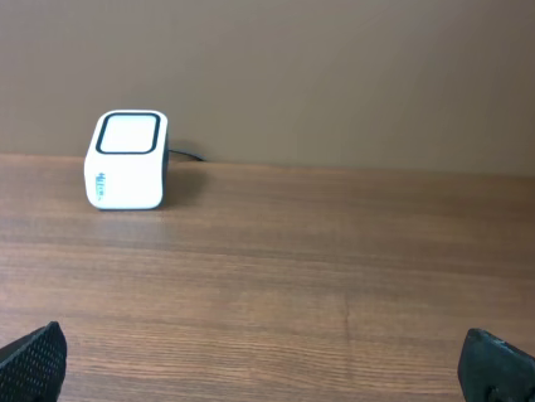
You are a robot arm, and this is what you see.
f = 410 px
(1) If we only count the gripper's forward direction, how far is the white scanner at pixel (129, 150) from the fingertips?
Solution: That'd be 395mm.
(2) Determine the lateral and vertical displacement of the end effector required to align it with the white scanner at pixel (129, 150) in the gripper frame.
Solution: Move 163mm left and 80mm down.
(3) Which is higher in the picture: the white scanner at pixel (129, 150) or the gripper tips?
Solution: In the picture, the white scanner at pixel (129, 150) appears higher than the gripper tips.
